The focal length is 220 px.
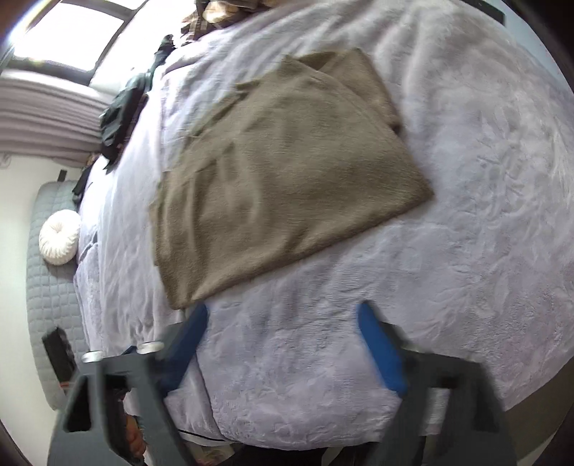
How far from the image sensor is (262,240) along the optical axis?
25.6 centimetres

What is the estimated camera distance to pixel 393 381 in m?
0.062

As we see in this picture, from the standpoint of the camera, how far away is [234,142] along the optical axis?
28.2cm

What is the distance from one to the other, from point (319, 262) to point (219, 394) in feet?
0.895

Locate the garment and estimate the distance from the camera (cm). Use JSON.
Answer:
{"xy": [279, 172], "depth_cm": 24.6}

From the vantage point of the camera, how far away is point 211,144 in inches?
12.25

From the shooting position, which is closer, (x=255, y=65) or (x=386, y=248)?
(x=386, y=248)

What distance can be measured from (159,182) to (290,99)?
1.097ft

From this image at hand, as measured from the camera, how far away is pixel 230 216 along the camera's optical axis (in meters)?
0.284

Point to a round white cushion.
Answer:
(59, 237)

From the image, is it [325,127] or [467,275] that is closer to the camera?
[467,275]

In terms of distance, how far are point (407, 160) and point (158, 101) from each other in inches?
27.82

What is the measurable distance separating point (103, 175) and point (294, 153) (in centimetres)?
101.1

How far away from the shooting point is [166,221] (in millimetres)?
358

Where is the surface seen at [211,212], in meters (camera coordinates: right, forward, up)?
(-0.103, 0.302, 0.047)

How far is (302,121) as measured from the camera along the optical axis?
0.223m

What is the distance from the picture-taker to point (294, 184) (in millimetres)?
237

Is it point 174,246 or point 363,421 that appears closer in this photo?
point 363,421

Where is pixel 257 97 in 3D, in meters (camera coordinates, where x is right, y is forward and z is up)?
(-0.039, 0.267, 0.216)
